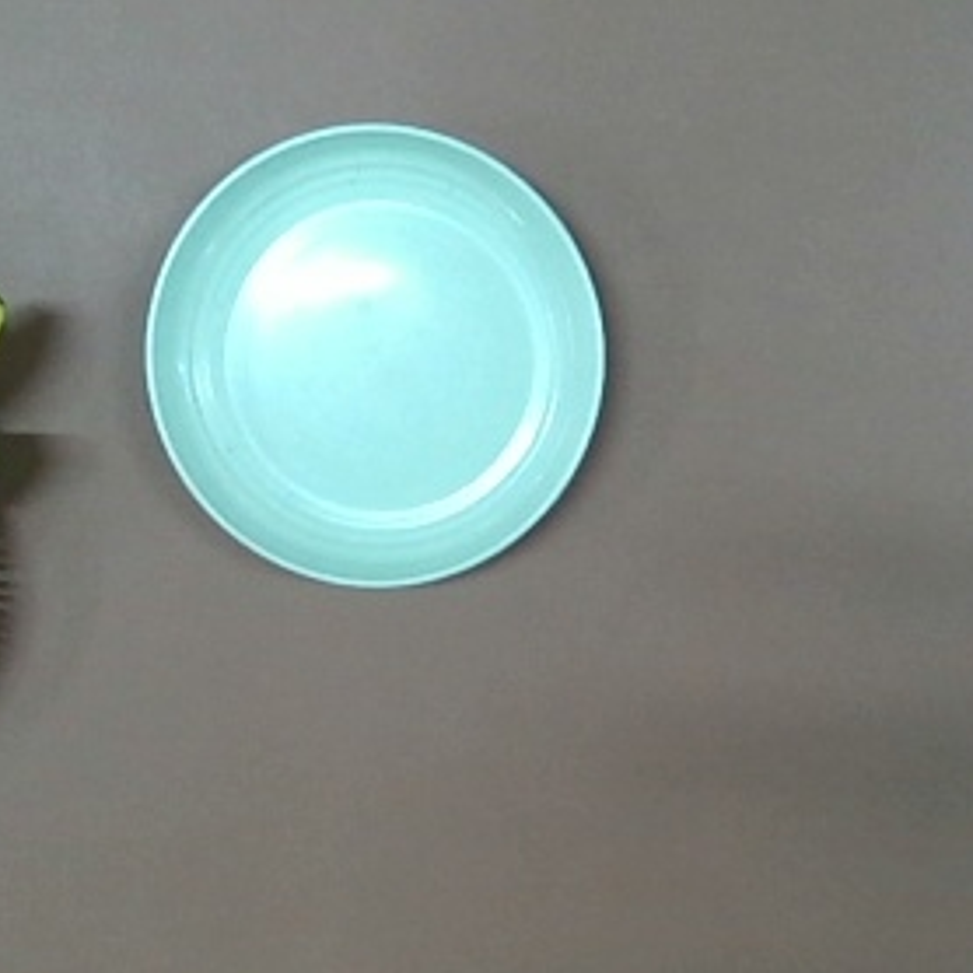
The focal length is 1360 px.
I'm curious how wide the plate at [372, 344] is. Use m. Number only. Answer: 0.197
